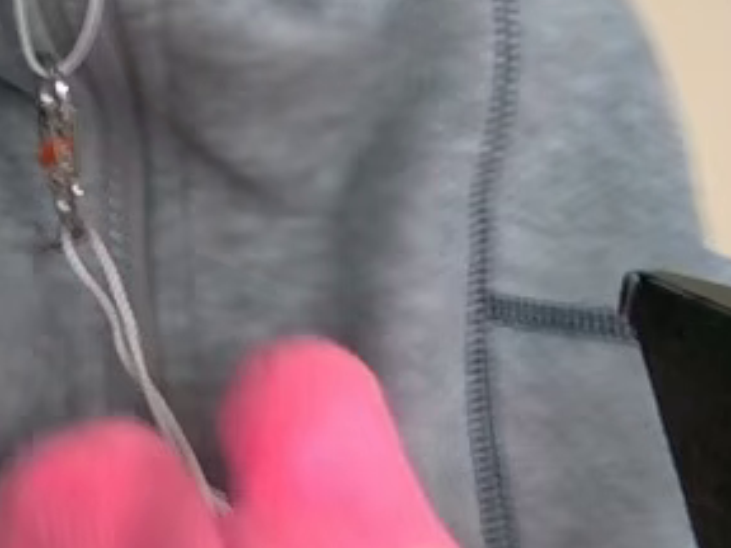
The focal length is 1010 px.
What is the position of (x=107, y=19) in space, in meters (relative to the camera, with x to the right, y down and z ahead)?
(-0.041, -0.041, 0.154)

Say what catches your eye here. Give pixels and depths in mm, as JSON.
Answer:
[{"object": "small metal link", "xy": [62, 168], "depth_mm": 155}]

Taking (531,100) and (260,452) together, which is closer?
(260,452)

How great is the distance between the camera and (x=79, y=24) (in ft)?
0.494

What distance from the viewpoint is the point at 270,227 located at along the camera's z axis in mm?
181

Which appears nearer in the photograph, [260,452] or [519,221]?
[260,452]

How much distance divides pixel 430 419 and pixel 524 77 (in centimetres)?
7.4

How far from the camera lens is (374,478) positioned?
0.478 ft

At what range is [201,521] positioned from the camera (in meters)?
0.133

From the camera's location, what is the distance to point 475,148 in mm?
199

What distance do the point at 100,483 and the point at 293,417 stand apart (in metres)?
0.029

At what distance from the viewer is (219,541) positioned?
0.438 ft

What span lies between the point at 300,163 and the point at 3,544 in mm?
86

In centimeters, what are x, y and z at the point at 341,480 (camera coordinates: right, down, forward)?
(-0.4, 2.9, 14.3)

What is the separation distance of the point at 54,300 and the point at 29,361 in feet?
0.039

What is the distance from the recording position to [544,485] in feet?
0.617

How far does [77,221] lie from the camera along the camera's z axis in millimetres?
160
